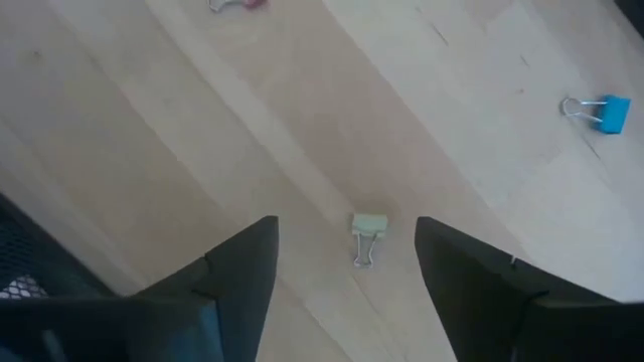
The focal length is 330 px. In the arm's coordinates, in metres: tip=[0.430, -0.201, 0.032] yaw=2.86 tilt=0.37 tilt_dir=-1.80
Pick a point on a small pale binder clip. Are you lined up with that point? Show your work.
Small pale binder clip: at (369, 223)
Spot straight below the gripper: (346, 220)
Offset right in the picture ≈ 0.010 m
Offset up in the picture ≈ -0.001 m
Picture right, in the arm's axes = (cos(yaw), sin(yaw)) = (cos(2.86), sin(2.86)) = (-0.961, 0.278)
Picture up, in the arm's axes = (-sin(yaw), cos(yaw)) = (-0.278, -0.961)
Move = offset right × picture right + offset up × picture up = 0.010 × (-0.961, 0.278) + (-0.001) × (-0.278, -0.961) = (-0.009, 0.004) m
Goal = tip + move = (0.430, -0.201) + (-0.009, 0.004) = (0.421, -0.197) m
Distance to move = √((-0.009)² + 0.004²) = 0.010 m
Lined up (within 0.02 m)? 0.010 < 0.02, so yes
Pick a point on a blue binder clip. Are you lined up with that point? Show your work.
Blue binder clip: at (599, 114)
Spot straight below the gripper: (346, 220)
Offset right in the picture ≈ 0.113 m
Offset up in the picture ≈ 0.047 m
Picture right, in the arm's axes = (cos(yaw), sin(yaw)) = (cos(2.86), sin(2.86)) = (-0.961, 0.278)
Picture up, in the arm's axes = (-sin(yaw), cos(yaw)) = (-0.278, -0.961)
Move = offset right × picture right + offset up × picture up = 0.113 × (-0.961, 0.278) + 0.047 × (-0.278, -0.961) = (-0.122, -0.014) m
Goal = tip + move = (0.430, -0.201) + (-0.122, -0.014) = (0.308, -0.215) m
Distance to move = √((-0.122)² + (-0.014)²) = 0.123 m
Lined up (within 0.02 m)? 0.123 ≥ 0.02, so no
